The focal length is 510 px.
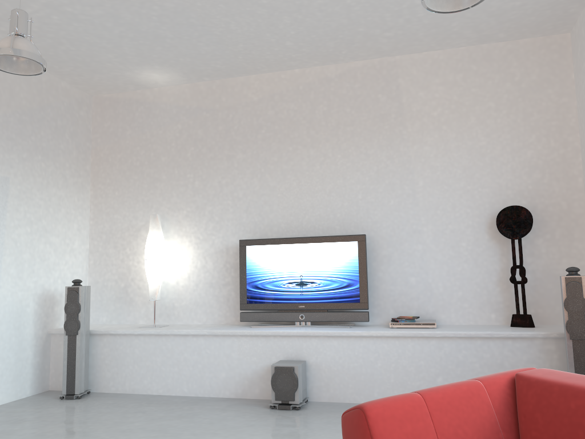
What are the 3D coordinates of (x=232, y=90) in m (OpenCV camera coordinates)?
(-0.71, -1.51, 5.94)

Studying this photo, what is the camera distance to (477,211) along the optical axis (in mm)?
5080

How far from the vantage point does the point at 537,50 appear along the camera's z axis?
5.09 metres

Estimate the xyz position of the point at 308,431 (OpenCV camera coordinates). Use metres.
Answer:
(0.12, 1.59, 3.80)

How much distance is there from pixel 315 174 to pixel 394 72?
1384mm

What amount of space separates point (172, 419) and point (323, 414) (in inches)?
49.5

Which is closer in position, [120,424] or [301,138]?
[120,424]

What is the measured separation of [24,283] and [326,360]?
3186mm

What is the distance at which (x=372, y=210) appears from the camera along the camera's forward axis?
536 centimetres

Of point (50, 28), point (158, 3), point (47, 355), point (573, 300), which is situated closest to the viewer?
point (573, 300)

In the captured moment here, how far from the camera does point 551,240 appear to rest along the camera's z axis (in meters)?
4.88

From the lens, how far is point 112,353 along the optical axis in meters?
5.32

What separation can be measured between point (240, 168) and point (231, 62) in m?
1.17

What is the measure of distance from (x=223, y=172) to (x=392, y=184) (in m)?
1.94

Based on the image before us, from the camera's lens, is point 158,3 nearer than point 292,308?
Yes

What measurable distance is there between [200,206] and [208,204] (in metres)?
0.10

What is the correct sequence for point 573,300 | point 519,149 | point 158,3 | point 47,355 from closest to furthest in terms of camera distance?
point 573,300
point 158,3
point 519,149
point 47,355

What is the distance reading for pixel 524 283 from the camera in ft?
15.4

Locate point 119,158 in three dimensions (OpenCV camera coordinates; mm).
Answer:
(-2132, -758, 6251)

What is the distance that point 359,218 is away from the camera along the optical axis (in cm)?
539

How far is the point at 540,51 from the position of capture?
5086 millimetres

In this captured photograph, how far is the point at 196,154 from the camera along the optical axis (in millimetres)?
5979

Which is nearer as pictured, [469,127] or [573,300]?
[573,300]
